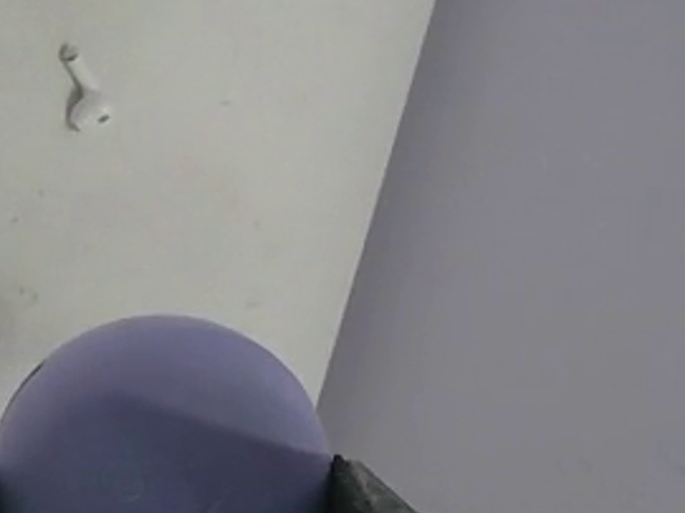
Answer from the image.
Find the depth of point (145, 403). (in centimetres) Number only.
12.7
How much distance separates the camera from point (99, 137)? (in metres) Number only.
0.379
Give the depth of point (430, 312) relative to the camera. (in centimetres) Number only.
76.9
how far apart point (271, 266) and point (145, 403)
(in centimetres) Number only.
45.7
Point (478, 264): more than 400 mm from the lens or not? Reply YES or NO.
YES
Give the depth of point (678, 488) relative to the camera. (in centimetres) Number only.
70.9
